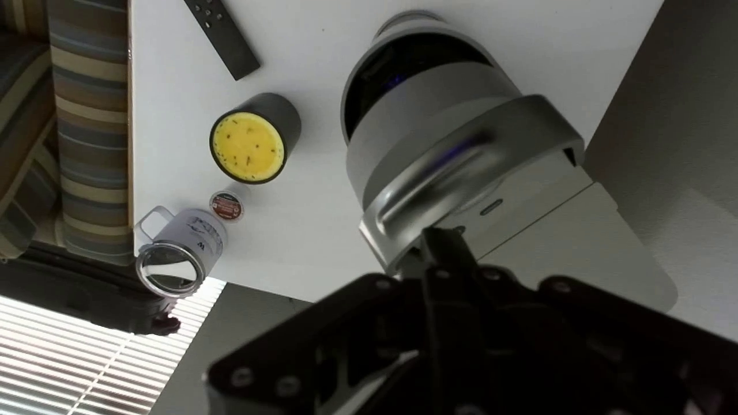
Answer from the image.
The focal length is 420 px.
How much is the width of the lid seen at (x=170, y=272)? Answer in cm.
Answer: About 8.8 cm, judging by the image.
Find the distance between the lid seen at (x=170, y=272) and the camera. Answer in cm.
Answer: I'd estimate 56.4 cm.
